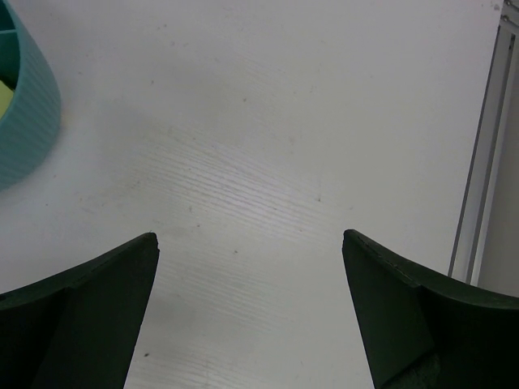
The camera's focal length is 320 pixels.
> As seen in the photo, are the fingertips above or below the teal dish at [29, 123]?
below
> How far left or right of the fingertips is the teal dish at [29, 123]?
5.5 inches left
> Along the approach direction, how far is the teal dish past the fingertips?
3.3 inches
